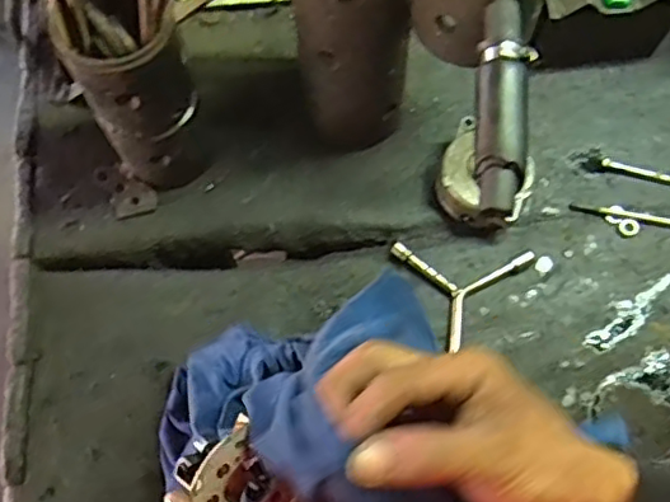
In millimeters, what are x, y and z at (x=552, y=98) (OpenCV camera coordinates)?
(207, -142, 675)

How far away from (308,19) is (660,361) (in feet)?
1.285

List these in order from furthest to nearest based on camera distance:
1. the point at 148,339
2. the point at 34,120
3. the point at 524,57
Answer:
1. the point at 34,120
2. the point at 148,339
3. the point at 524,57

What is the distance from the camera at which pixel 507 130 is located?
38.8 cm

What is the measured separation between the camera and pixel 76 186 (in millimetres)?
658

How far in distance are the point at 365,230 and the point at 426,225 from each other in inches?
2.14

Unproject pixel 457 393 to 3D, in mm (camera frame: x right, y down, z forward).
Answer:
(59, 69, 335)

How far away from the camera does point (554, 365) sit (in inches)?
23.35

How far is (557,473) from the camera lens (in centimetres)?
32.2

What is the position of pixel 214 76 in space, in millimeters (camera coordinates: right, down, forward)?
(-113, -166, 720)

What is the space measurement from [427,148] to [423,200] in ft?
0.173

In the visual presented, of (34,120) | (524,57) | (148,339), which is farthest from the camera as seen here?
(34,120)

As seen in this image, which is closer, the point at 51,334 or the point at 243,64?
the point at 51,334

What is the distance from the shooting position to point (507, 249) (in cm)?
62.3

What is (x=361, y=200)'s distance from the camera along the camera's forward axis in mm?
650

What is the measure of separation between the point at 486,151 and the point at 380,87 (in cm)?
22.1

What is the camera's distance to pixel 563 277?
2.013 feet

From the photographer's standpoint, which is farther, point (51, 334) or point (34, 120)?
point (34, 120)

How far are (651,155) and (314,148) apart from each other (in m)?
0.311

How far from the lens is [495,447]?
12.32 inches

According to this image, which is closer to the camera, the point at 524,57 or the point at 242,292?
the point at 524,57

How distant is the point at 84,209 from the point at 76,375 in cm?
14.8

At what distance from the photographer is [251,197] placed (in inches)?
25.69
